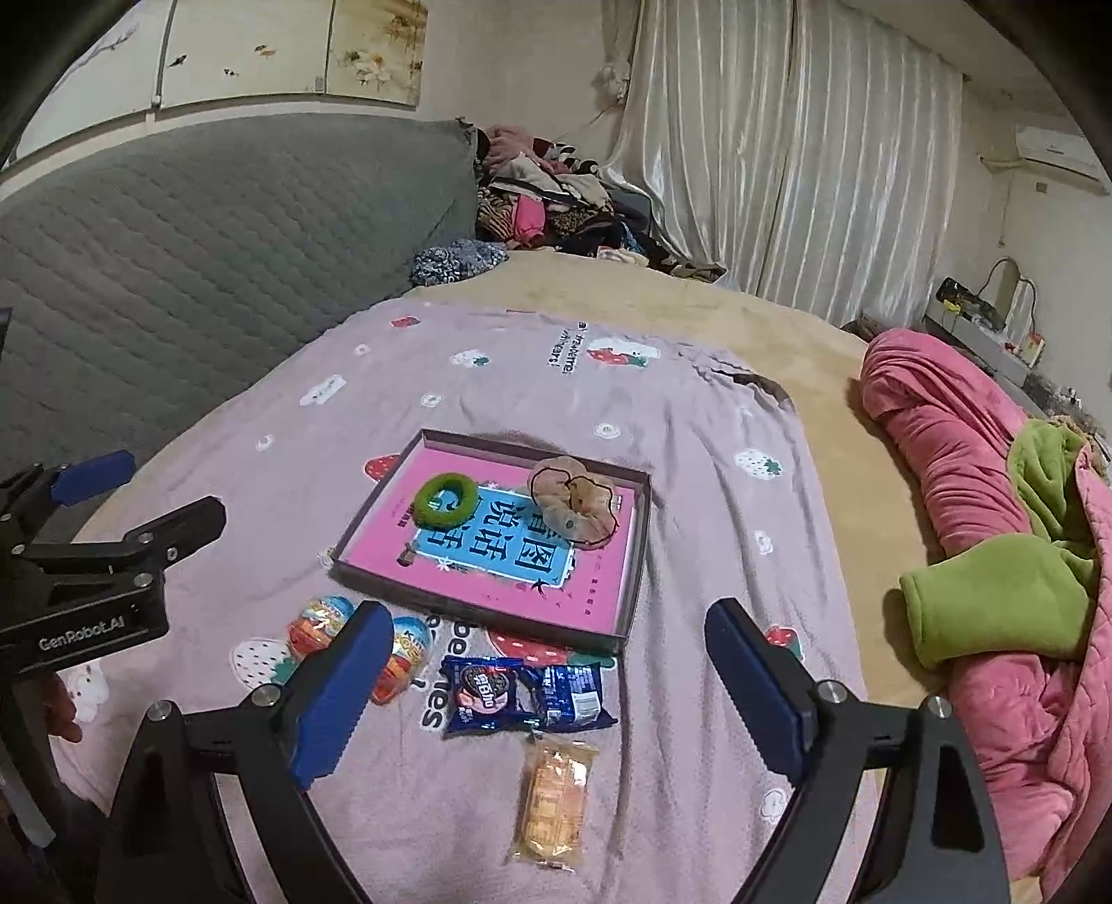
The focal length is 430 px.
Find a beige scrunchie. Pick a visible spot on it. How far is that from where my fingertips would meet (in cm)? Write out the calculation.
Where the fingertips would meet: pixel (555, 603), depth ≈ 12.9 cm
Beige scrunchie: pixel (574, 506), depth ≈ 47.1 cm
Forward = object depth − fingertip depth = 47.1 − 12.9 = 34.2 cm
Right of the fingertips ≈ 2.4 cm
Down from the fingertips ≈ -1.4 cm
Distance = √(forward² + right² + down²) = √(34.2² + 2.4² + (-1.4)²) = 34.3 cm
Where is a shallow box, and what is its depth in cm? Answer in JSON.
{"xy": [634, 550], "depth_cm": 45.7}
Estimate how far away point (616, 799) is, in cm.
26.1
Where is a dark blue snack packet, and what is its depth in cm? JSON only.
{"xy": [486, 695], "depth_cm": 30.5}
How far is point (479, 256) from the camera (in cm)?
127.4
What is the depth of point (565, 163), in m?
1.96
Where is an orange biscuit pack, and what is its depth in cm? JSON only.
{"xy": [554, 798], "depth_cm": 24.0}
